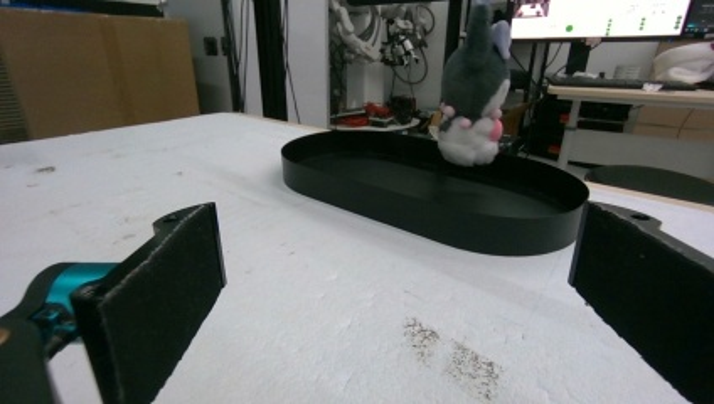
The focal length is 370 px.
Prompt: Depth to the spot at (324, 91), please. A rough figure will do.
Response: 273 centimeters

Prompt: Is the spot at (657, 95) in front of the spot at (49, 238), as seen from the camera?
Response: no

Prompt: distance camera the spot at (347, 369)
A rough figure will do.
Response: 16 centimeters

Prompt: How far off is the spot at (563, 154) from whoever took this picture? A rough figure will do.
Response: 163 centimeters

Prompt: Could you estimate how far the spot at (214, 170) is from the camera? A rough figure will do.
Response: 41 centimeters

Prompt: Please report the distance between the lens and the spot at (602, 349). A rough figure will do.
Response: 17 centimeters

